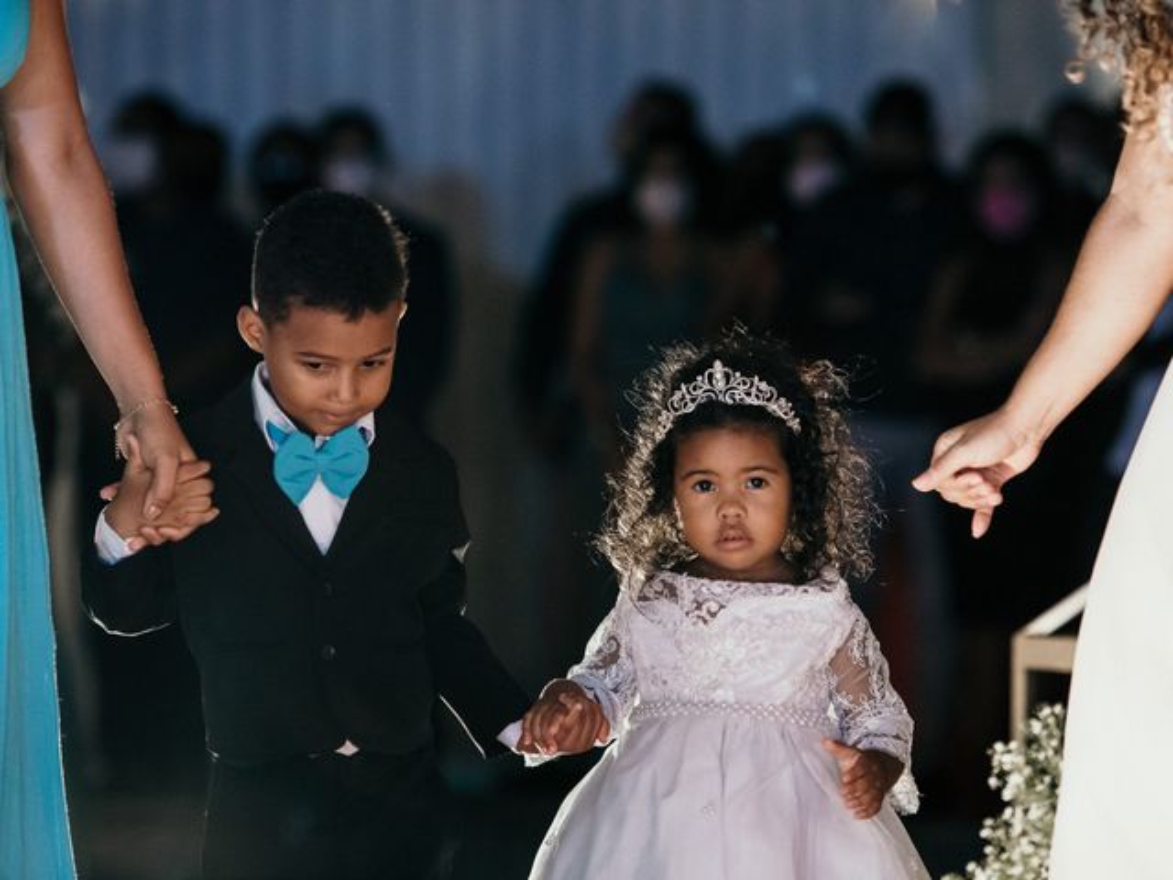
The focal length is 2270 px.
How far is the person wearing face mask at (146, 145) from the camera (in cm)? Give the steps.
Opposite edges: (153, 89), (122, 200)
Real span: about 34.5 cm
Span in pixels = sqrt((153 - 122)^2 + (200 - 89)^2) = 115 px
Depth = focal length * real span / span in pixels = 2270 * 34.5 / 115 = 681.0 cm
